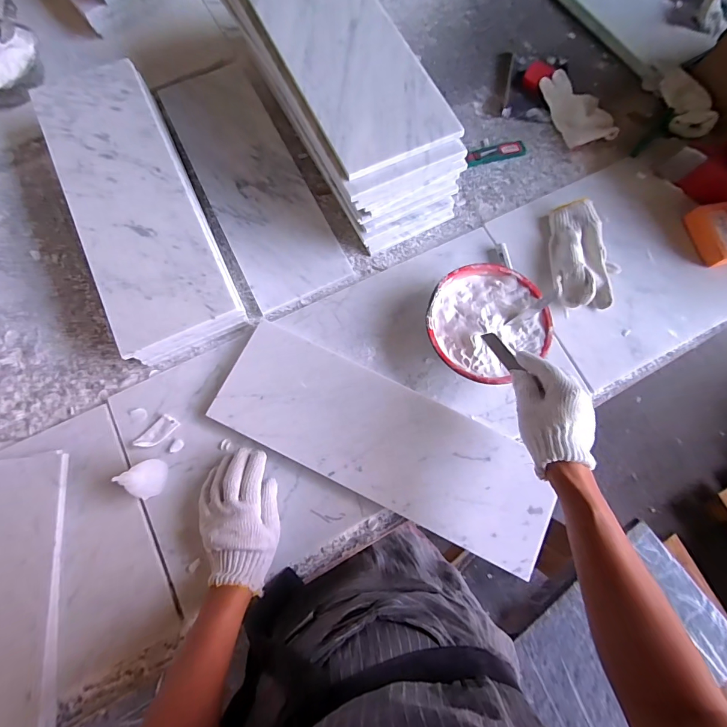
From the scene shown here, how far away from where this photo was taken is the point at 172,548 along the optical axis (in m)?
0.473

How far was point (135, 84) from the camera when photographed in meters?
0.562

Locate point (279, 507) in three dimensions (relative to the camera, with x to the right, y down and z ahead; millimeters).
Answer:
(-108, 187, 483)

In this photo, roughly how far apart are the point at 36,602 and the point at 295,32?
766 millimetres

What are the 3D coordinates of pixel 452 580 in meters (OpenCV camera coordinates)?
(0.122, 0.298, 0.514)

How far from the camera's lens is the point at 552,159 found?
0.651m

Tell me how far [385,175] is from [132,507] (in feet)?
1.717

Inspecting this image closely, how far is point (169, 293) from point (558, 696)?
83.1 cm

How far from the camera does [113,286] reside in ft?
1.591

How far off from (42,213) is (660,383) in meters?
1.715

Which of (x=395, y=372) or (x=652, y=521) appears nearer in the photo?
(x=395, y=372)

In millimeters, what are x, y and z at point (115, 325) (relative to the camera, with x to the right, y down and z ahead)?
(-313, -47, 472)

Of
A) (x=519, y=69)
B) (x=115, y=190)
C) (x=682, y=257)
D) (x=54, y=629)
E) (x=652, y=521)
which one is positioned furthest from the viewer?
(x=652, y=521)

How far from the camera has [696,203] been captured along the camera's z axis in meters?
0.605

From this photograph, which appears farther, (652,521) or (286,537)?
(652,521)

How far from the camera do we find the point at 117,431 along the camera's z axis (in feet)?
1.659

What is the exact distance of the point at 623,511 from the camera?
4.095 ft

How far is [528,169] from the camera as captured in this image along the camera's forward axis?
0.646 meters

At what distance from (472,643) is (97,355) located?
59.8 centimetres

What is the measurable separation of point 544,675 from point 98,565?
0.673m

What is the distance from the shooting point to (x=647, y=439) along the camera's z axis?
1.282 meters

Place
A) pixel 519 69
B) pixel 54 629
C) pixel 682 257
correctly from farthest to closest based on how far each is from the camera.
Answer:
pixel 519 69
pixel 682 257
pixel 54 629

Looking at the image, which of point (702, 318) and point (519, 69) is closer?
point (702, 318)
